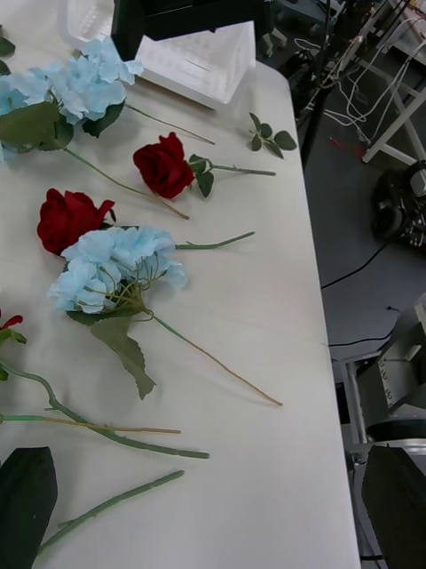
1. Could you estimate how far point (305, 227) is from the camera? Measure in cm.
Point (305, 227) lies at roughly 66.4 centimetres from the camera.
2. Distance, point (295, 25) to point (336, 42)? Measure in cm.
The distance separating point (295, 25) and point (336, 42) is roughly 360.3 centimetres.
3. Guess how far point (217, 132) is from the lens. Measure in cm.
Looking through the camera, point (217, 132) is about 71.9 centimetres away.
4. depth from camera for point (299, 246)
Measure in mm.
Relative to the camera, point (299, 246) sits at a depth of 626 millimetres.
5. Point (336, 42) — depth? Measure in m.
Seen from the camera, point (336, 42) lies at a depth of 0.888 metres.
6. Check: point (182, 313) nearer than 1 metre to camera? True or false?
true
